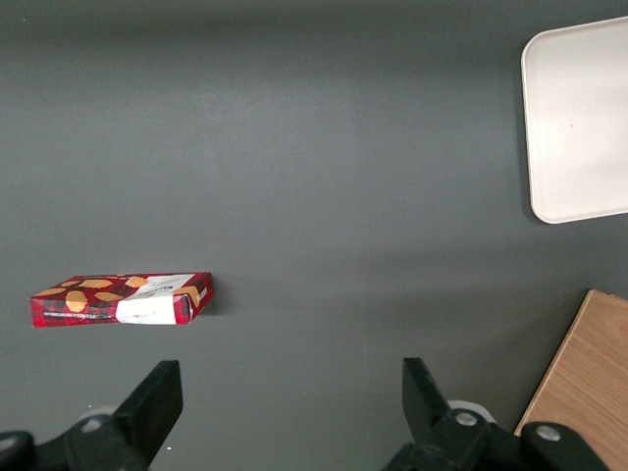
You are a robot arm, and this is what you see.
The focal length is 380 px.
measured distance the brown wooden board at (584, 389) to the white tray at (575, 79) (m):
0.425
